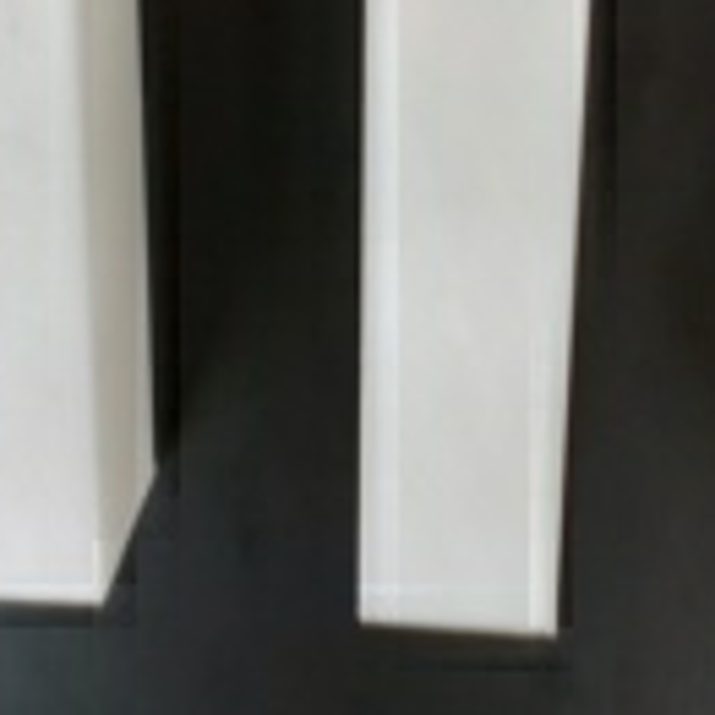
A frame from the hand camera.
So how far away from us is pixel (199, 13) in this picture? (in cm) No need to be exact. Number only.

15

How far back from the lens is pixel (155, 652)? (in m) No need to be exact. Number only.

0.17

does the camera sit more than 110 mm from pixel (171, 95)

yes

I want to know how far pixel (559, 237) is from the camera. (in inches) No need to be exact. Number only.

5

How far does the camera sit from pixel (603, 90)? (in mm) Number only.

148

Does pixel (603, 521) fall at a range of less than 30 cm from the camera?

yes

